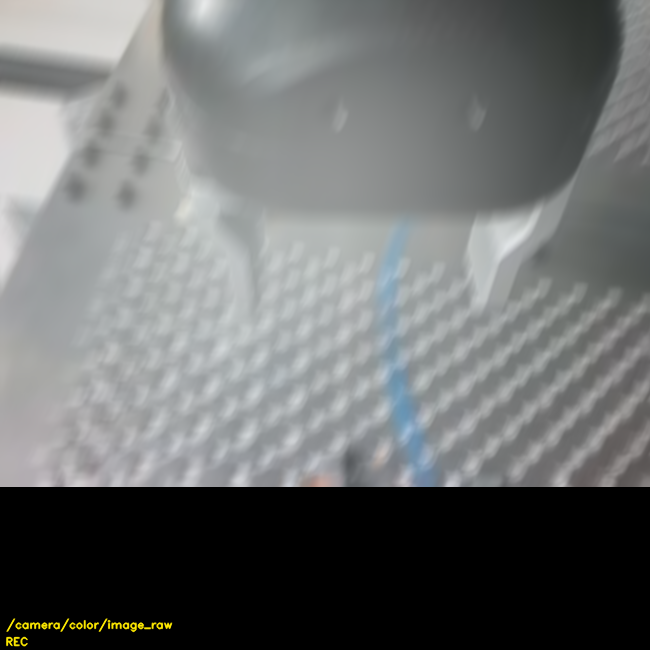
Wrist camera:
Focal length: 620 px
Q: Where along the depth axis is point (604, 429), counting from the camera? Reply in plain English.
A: It's 29.4 cm away.
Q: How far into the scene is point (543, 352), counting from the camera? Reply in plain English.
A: Around 31.8 cm.
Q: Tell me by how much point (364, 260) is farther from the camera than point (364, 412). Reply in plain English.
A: Estimated 6.3 cm.
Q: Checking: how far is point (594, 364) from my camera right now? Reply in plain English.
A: The camera is 31.6 cm from point (594, 364).
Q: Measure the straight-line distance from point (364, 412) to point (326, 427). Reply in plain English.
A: They're about 2.0 cm apart.
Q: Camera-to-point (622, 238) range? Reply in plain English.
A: Depth: 38.2 cm.
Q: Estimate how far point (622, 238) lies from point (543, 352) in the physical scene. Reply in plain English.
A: That's roughly 11.2 cm.
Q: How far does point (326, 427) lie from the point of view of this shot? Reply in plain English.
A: It's about 27.8 cm away.
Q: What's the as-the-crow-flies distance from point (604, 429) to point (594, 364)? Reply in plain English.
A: Around 3.5 cm.
